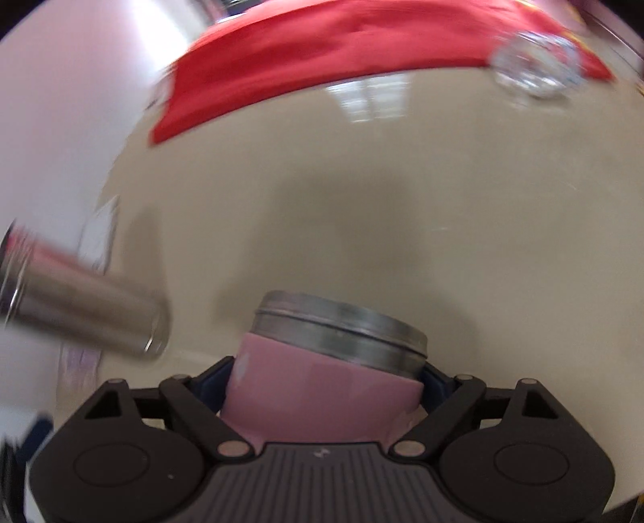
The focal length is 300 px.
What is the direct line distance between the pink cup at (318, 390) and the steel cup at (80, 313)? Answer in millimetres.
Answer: about 158 mm
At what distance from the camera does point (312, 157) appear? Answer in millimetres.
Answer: about 224 mm
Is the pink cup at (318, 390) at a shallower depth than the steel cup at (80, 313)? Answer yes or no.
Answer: yes
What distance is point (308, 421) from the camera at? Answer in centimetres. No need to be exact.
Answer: about 9 cm
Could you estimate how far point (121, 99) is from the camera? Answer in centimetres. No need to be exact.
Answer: about 37 cm
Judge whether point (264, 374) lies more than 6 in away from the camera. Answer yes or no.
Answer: no
